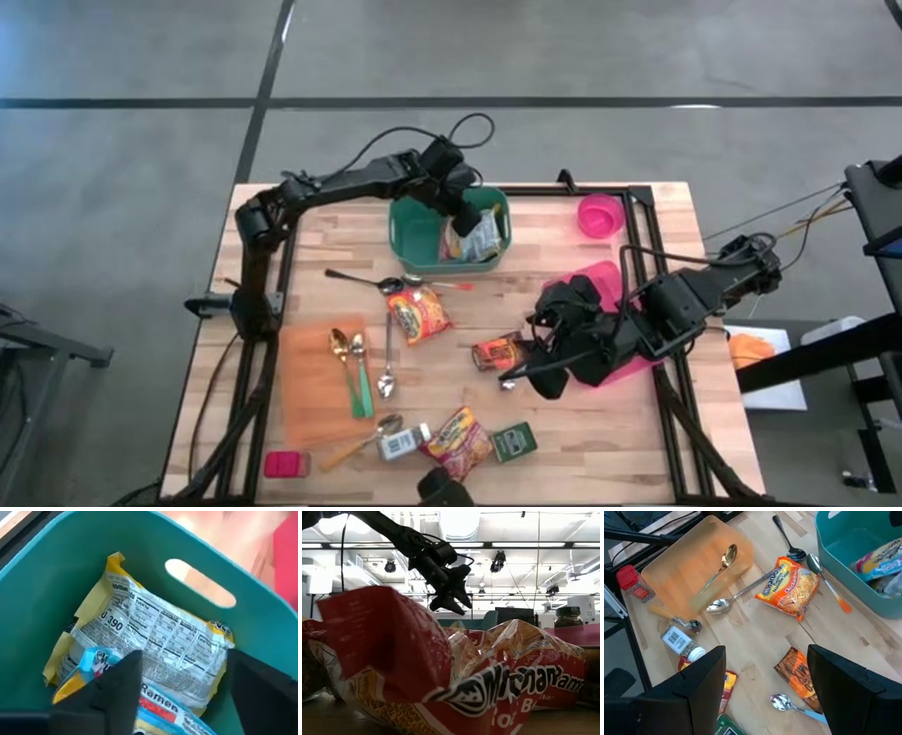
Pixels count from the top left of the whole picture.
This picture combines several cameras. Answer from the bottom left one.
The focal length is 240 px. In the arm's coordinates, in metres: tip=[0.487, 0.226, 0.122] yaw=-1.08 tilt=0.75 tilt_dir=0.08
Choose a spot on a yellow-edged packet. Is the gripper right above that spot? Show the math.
Yellow-edged packet: at (155, 644)
Spot straight below the gripper: (148, 672)
Gap right in the image: about 0.004 m
Gap up in the image: about 0.018 m
Image right, in the arm's axes = (cos(yaw), sin(yaw)) = (cos(-1.08), sin(-1.08)) = (0.471, -0.882)
Image up, in the arm's axes = (-sin(yaw), cos(yaw)) = (0.882, 0.471)
Move = gap right * image right + gap up * image up = 0.004 * (0.471, -0.882) + 0.018 * (0.882, 0.471) = (0.018, 0.005) m
Goal = tip + move = (0.487, 0.226) + (0.018, 0.005) = (0.505, 0.231) m
Distance to move = sqrt(0.018^2 + 0.005^2) = 0.019 m
Lined up (within 0.02 m)? 0.019 < 0.02, so yes
